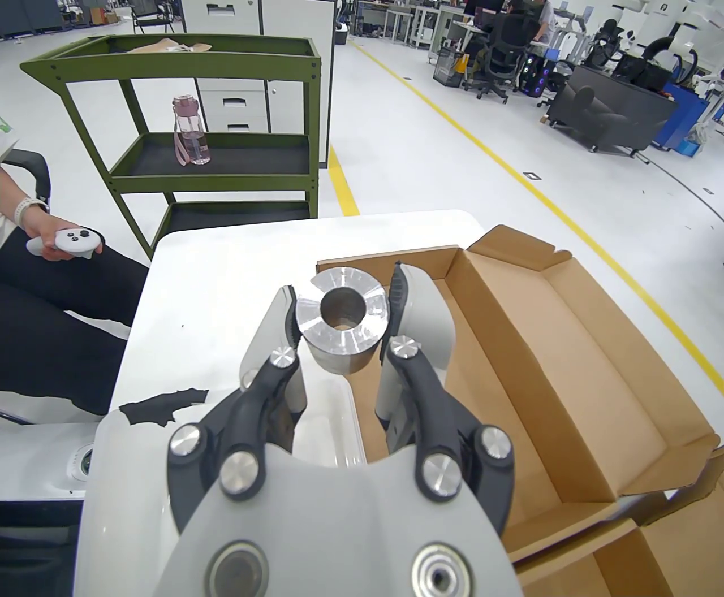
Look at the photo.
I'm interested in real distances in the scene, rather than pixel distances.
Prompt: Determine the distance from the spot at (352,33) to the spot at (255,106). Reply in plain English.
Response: Straight-line distance, the spot at (352,33) to the spot at (255,106): 15.7 feet.

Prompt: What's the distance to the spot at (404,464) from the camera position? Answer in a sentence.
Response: The distance from the camera to the spot at (404,464) is 0.2 feet.

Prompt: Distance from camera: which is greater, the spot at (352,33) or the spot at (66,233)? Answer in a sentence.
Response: Comparing the spot at (66,233) and the spot at (352,33), the more distant object is the spot at (352,33).

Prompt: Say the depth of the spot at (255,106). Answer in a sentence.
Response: Measured from the camera, the spot at (255,106) is 5.0 feet away.

